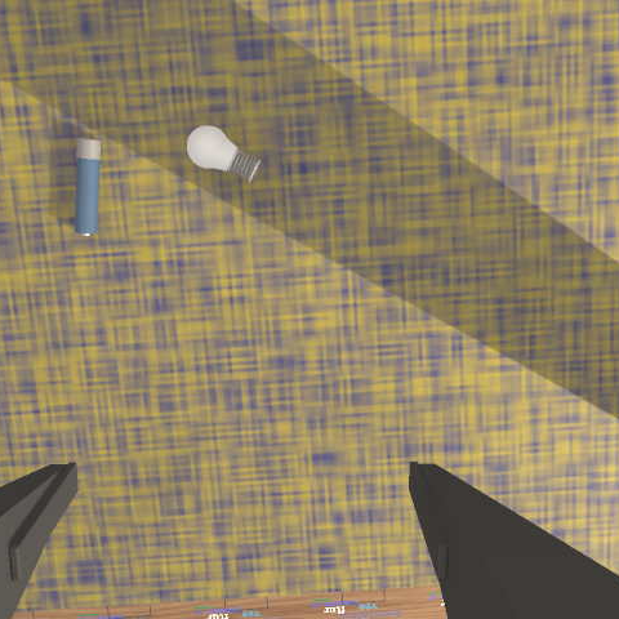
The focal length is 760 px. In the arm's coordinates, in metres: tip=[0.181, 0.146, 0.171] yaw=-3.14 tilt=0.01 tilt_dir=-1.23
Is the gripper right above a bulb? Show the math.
Bulb: pixel (219, 152)
Where the gripper would land: (279, 274)
Gap right in the image ≈ -0.027 m
Gap up in the image ≈ 0.058 m
Image right, in the arm's axes = (cos(yaw), sin(yaw)) = (cos(-3.14), sin(-3.14)) = (-1.000, -0.002)
Image up, in the arm's axes = (-sin(yaw), cos(yaw)) = (0.002, -1.000)
Move = gap right × image right + gap up × image up = -0.027 × (-1.000, -0.002) + 0.058 × (0.002, -1.000) = (0.027, -0.058) m
Target = tip + move = (0.181, 0.146) + (0.027, -0.058) = (0.208, 0.088) m
Distance to move = √(0.027² + (-0.058)²) = 0.064 m
Lined up (within 0.02 m)? 0.064 ≥ 0.02, so no
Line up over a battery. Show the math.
Battery: pixel (87, 186)
Where the gripper would land: (279, 274)
Gap right in the image ≈ -0.090 m
Gap up in the image ≈ 0.043 m
Image right, in the arm's axes = (cos(yaw), sin(yaw)) = (cos(-3.14), sin(-3.14)) = (-1.000, -0.002)
Image up, in the arm's axes = (-sin(yaw), cos(yaw)) = (0.002, -1.000)
Move = gap right × image right + gap up × image up = -0.090 × (-1.000, -0.002) + 0.043 × (0.002, -1.000) = (0.090, -0.043) m
Target = tip + move = (0.181, 0.146) + (0.090, -0.043) = (0.271, 0.103) m
Distance to move = √(0.090² + (-0.043)²) = 0.100 m
Lined up before the move (within 0.02 m)? 0.100 ≥ 0.02, so no
